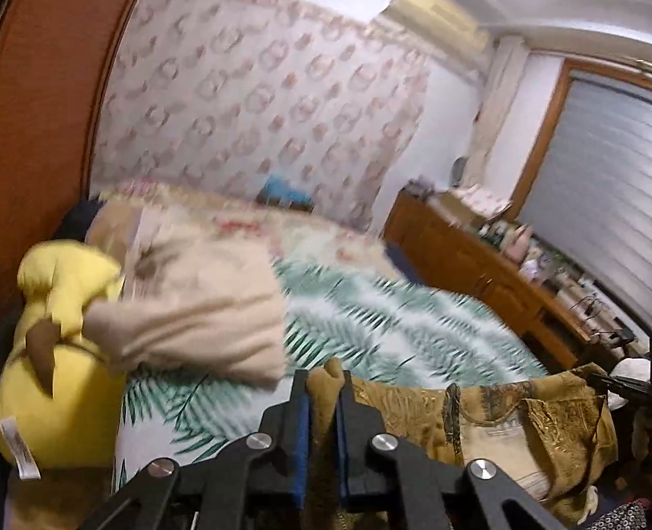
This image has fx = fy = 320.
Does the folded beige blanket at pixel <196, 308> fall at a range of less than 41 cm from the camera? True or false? True
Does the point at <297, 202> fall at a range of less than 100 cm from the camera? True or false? False
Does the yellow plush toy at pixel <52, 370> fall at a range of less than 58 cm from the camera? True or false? True
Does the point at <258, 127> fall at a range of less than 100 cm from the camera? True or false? False
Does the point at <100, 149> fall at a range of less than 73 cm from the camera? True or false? False
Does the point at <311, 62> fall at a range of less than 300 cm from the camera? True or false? True
